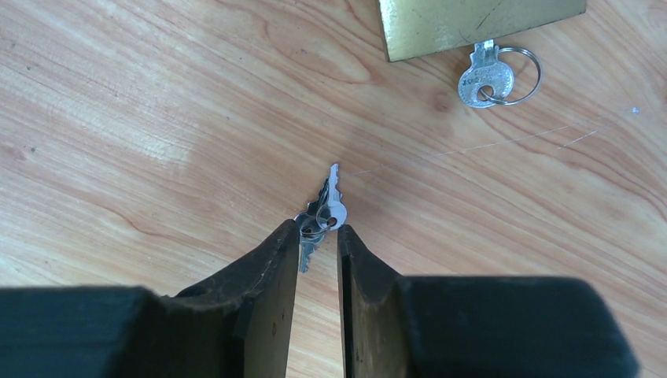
(1) Compare the brass padlock and the small silvery key at (x=322, y=218): which is nearer the fingertips?
Solution: The small silvery key
